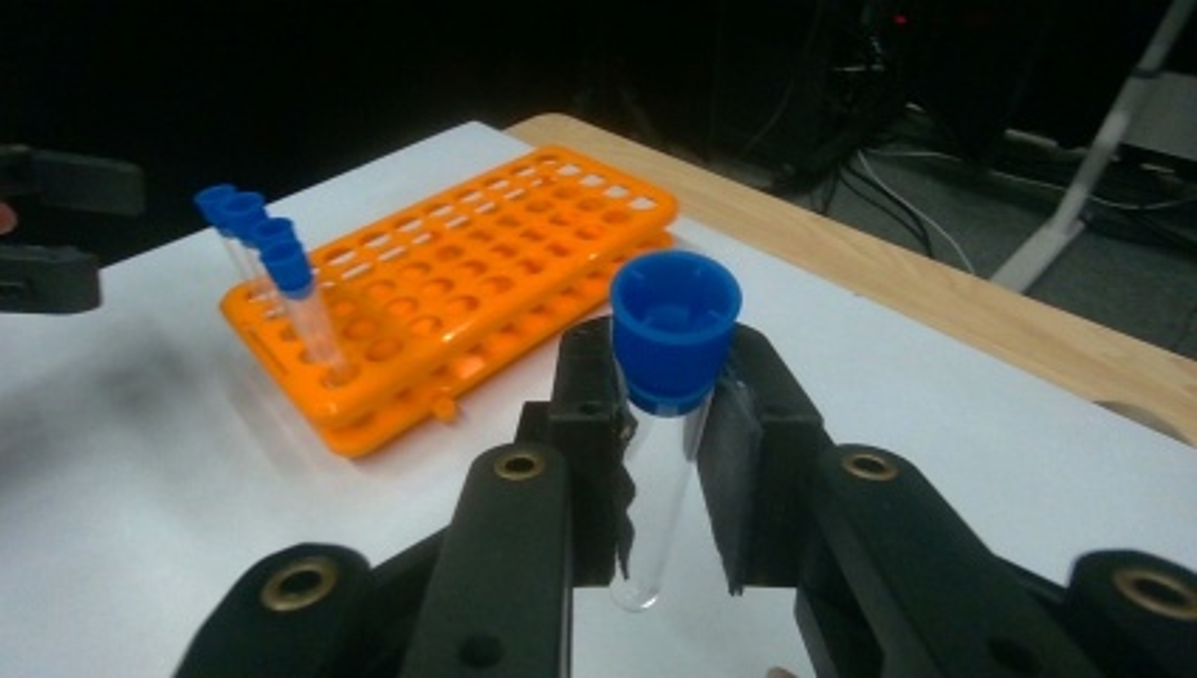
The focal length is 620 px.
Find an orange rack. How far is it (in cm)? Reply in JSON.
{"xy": [472, 275], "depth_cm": 33.3}
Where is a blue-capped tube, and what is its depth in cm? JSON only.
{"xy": [283, 258], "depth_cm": 23.0}
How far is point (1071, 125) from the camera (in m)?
1.642
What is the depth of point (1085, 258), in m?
1.393
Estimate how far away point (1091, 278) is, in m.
1.339
